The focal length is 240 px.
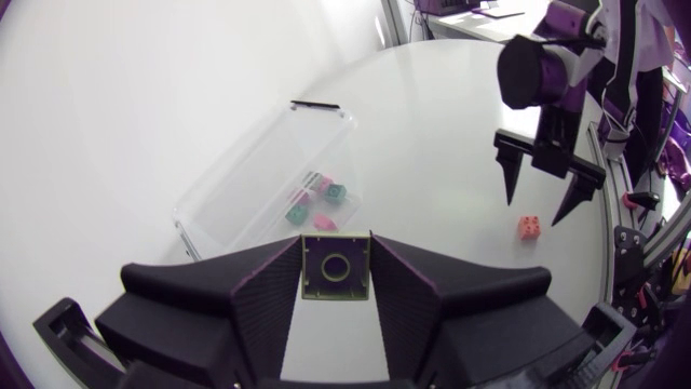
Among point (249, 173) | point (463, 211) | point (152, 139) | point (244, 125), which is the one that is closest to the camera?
point (463, 211)

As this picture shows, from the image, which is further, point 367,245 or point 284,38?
point 284,38

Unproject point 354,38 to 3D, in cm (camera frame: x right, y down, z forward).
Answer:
(9.2, -65.6, 103.3)

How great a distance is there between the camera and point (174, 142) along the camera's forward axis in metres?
0.512

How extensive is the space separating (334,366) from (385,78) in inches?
29.98

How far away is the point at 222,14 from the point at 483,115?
727 mm

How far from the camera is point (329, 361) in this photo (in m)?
0.273

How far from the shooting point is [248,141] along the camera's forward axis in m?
0.400

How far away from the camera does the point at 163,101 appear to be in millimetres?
464

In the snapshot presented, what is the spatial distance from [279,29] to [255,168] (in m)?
0.543

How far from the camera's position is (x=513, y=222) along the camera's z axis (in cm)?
31.1

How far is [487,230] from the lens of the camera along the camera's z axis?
0.323m

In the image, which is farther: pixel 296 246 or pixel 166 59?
pixel 166 59

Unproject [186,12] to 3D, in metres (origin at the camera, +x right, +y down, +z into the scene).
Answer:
(-0.380, -0.417, 0.433)

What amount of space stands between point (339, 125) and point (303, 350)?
0.330m

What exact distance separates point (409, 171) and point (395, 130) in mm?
135

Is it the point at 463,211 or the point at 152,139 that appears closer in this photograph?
the point at 463,211

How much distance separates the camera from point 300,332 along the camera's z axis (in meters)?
0.316

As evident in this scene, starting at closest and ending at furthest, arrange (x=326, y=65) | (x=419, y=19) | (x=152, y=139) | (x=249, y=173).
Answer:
(x=249, y=173) → (x=152, y=139) → (x=326, y=65) → (x=419, y=19)

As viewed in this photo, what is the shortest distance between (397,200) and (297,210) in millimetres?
197

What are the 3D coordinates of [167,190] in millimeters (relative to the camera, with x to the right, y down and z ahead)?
(-426, 37, 518)

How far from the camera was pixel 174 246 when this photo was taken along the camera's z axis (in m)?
0.541

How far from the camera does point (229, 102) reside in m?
0.622
